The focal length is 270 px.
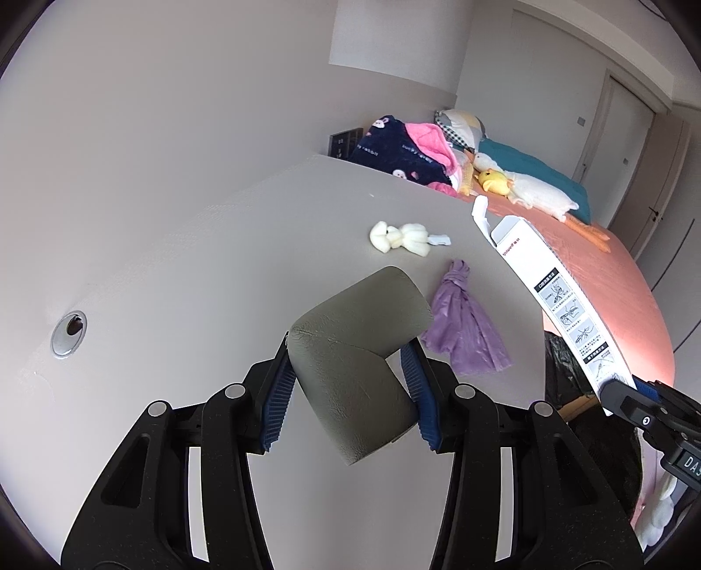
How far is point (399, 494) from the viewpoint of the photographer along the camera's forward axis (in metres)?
0.14

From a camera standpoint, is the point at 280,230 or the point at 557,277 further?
the point at 280,230

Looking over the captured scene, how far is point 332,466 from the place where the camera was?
154 millimetres

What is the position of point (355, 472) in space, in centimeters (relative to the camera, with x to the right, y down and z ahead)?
(0.2, 13.3, 15.3)

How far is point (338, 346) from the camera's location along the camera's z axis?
0.09 m

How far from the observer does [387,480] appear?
15.0cm

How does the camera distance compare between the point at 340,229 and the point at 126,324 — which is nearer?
the point at 126,324

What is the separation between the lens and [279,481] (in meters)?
0.14

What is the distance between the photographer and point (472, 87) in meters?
2.07

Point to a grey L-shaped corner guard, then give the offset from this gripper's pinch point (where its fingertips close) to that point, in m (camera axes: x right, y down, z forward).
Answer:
(355,346), offset (0.001, -0.011, -0.037)

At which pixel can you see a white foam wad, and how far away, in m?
(403, 236), 0.329 m

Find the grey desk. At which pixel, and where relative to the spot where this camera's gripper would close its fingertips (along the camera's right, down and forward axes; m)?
(197, 272), offset (-0.171, -0.043, 0.134)

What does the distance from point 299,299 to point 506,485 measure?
0.838 feet

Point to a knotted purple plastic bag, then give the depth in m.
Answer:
(464, 324), 0.245 m

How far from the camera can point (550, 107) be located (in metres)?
1.80

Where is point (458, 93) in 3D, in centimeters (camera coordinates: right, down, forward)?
(111.3, -195.0, 218.6)

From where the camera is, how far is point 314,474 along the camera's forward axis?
148 mm

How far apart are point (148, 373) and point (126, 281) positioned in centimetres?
13.5

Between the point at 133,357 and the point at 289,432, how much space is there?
15.8 cm

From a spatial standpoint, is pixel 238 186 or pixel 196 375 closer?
pixel 196 375

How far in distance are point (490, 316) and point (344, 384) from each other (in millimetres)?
248
